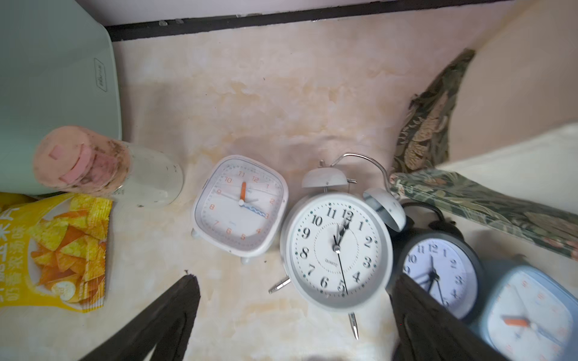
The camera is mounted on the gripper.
To grasp the white square clock at (239, 206), the jaws have to slide left.
The left-right offset of the white twin-bell alarm clock at (336, 250) with respect to the end effector is 4.2 cm to the right.
The forward offset of the white twin-bell alarm clock at (336, 250) from the gripper's fingertips along the approach axis is 7.7 cm.
